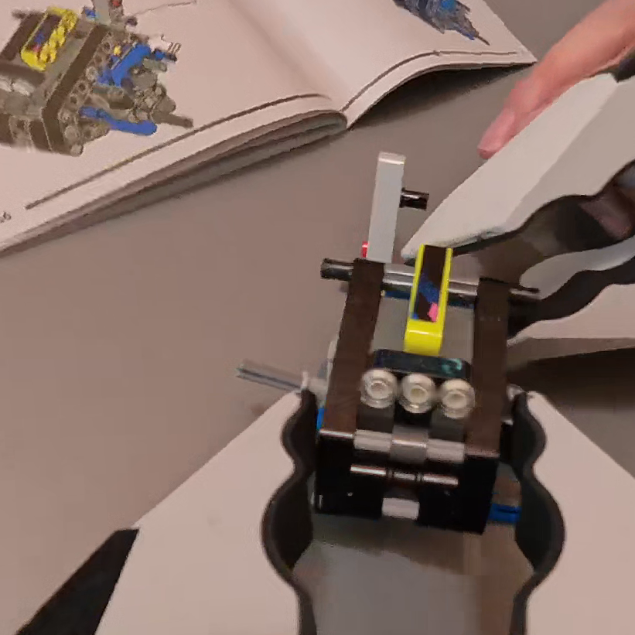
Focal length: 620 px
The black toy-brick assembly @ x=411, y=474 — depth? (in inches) 5.1 inches
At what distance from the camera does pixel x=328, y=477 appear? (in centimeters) 13.2 centimeters
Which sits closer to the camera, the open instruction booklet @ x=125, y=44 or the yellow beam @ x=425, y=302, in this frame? The yellow beam
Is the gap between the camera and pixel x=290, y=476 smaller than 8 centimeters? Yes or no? No
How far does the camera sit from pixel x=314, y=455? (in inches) 5.1 inches
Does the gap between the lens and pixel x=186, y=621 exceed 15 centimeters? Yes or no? No
